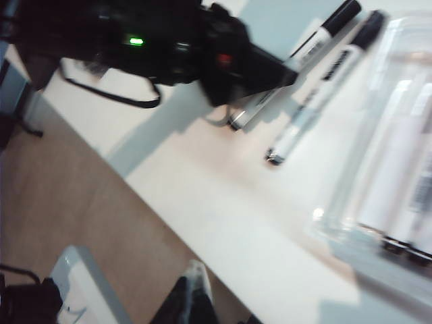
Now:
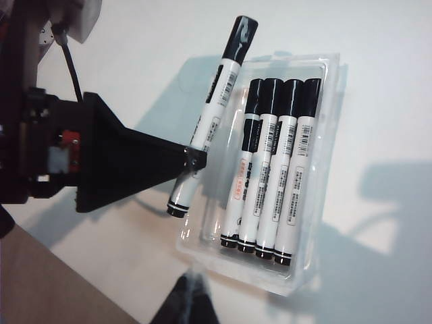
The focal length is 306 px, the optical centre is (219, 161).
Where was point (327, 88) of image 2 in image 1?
out of view
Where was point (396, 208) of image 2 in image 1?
out of view
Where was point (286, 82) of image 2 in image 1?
out of view
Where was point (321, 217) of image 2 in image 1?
out of view
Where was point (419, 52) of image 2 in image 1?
out of view
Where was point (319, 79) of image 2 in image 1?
out of view
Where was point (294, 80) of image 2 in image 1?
out of view
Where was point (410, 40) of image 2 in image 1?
out of view
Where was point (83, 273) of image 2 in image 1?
[182, 233]
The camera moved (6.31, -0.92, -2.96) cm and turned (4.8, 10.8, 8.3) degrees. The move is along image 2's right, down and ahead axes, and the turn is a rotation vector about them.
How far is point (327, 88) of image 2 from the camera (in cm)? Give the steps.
In image 1: out of view, so can't triangulate
Depth ≈ 22.3 cm
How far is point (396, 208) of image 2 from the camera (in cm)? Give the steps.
In image 1: out of view, so can't triangulate
Depth ≈ 21.3 cm
